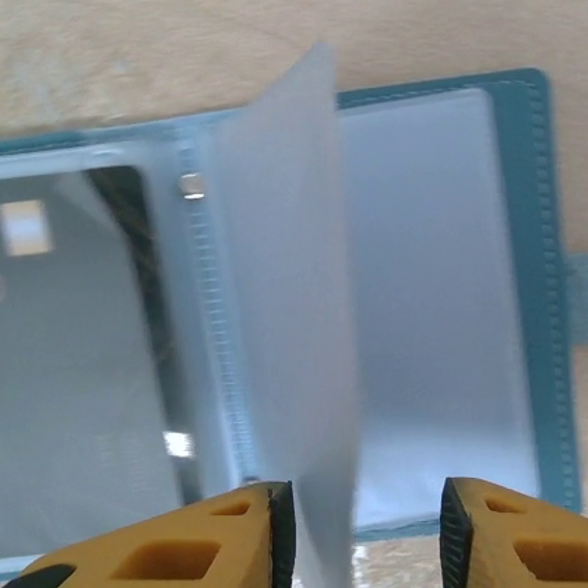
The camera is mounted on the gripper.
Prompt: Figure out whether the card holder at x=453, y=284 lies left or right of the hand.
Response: right

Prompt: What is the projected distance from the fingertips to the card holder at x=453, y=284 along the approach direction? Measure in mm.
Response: roughly 49 mm

